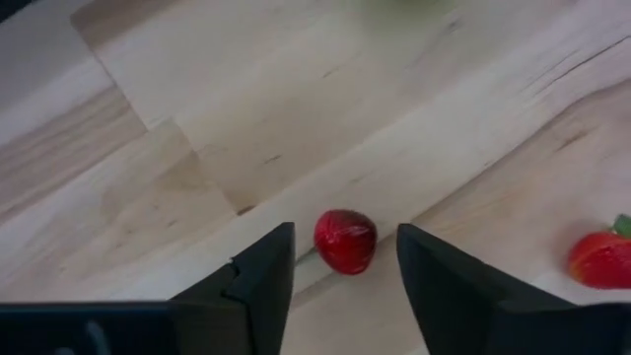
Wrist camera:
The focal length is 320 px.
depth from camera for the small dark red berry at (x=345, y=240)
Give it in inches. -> About 4.5 inches
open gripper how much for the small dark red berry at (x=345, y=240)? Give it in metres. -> About 0.024 metres
